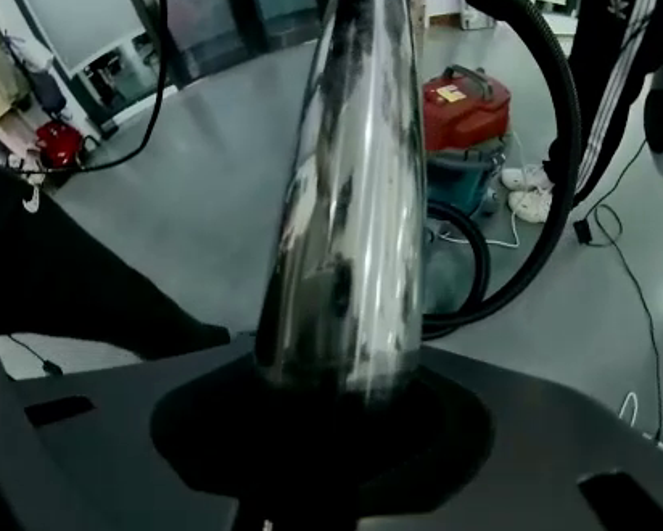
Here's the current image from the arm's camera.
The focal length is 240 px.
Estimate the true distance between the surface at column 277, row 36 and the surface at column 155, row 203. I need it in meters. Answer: 2.021 meters
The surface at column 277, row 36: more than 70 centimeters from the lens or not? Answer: yes
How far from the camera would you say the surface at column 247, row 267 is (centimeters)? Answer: 83.3 centimeters
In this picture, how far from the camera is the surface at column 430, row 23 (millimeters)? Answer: 1748 millimeters
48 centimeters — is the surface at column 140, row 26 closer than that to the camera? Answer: no
